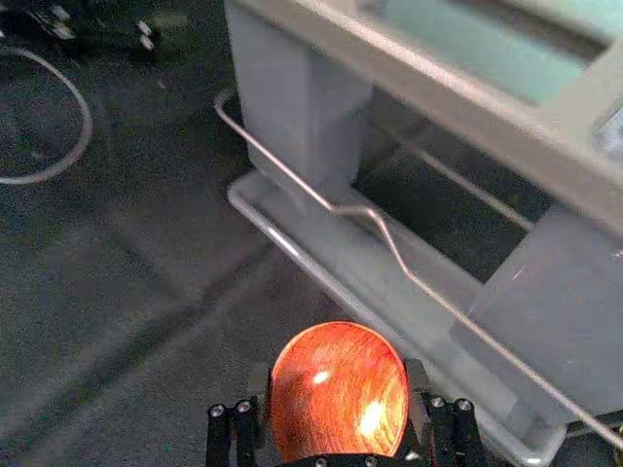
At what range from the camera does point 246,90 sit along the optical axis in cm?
19.3

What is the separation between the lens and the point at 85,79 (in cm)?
33.6

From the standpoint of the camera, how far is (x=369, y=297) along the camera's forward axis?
0.228m

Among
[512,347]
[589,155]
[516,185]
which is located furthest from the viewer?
[516,185]

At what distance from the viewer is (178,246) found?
0.832ft

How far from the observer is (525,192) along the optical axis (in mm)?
285

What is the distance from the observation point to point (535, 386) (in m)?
0.156

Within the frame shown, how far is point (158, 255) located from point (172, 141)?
10.3 centimetres

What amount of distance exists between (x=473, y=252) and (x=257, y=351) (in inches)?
6.20

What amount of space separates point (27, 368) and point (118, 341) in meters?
0.049

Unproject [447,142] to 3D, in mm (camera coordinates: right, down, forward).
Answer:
(109, -73, 305)

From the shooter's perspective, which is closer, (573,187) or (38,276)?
(573,187)

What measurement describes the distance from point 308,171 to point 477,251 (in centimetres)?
14.0

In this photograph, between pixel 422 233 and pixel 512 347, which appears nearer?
pixel 512 347

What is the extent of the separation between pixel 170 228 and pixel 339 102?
153 mm

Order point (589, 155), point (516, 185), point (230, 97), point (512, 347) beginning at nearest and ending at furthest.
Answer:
1. point (589, 155)
2. point (512, 347)
3. point (516, 185)
4. point (230, 97)

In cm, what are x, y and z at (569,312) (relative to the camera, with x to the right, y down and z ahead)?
(8.3, 2.5, 12.2)

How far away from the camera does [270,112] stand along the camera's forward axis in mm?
188

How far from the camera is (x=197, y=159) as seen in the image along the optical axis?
294 millimetres

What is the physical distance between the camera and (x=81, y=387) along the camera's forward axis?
0.677ft

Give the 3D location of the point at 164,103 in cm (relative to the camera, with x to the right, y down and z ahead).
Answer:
(-12.5, -11.2, 32.7)

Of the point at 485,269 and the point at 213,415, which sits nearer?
the point at 213,415

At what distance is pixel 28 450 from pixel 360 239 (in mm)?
210
